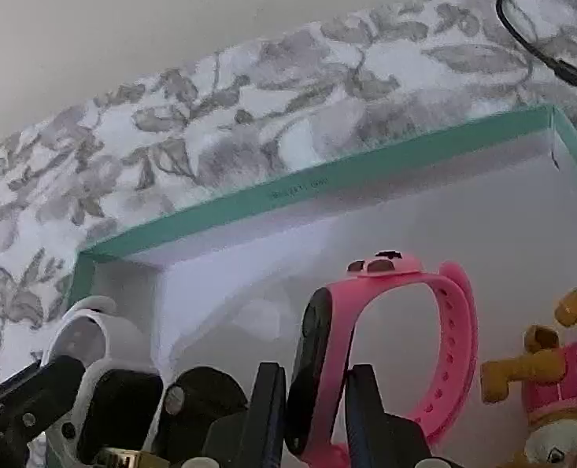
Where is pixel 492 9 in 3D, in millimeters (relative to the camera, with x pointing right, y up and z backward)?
(129, 146, -267)

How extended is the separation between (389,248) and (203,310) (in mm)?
85

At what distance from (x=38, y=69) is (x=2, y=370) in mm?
295

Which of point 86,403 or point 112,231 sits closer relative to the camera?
point 86,403

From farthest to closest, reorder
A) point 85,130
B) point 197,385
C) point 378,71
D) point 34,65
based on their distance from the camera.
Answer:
point 34,65 > point 85,130 > point 378,71 > point 197,385

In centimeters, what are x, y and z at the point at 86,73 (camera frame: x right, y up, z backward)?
(-18.8, 14.9, -40.5)

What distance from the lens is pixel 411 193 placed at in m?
0.20

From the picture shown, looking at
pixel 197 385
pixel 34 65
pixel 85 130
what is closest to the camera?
pixel 197 385

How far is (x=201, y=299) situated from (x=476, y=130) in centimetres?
13.9

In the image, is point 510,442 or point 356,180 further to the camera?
point 356,180

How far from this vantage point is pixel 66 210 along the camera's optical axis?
0.995ft

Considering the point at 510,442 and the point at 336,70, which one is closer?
the point at 510,442

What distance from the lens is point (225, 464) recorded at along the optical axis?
80 millimetres

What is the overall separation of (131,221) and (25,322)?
9.2cm

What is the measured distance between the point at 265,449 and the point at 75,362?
0.342 ft

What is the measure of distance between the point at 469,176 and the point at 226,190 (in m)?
0.12

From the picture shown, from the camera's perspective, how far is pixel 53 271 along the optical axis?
27.4 centimetres

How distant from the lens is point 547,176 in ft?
0.60

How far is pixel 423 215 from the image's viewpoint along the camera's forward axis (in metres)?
0.20

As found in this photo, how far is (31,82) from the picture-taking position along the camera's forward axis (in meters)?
0.42

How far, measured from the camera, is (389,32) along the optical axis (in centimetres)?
28.7

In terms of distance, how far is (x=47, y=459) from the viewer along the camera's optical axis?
162 millimetres

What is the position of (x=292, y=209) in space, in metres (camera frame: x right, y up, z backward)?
(0.002, 0.011, -0.211)
